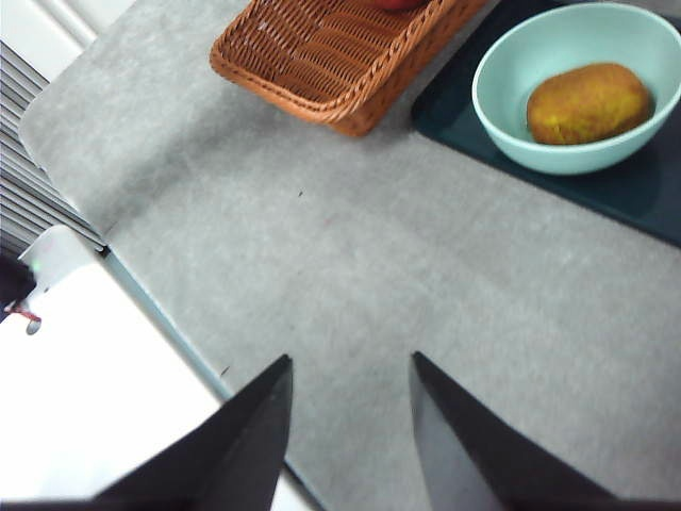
Drag the teal bowl seen at (561,39) horizontally toward the nearest side edge of the frame. Which of its sides is at the back, right or left?
=> Left.
Does hugging the left side of the frame give less or more clearance from the dark teal plate seen at (636,192) than hugging the right side?
=> More.
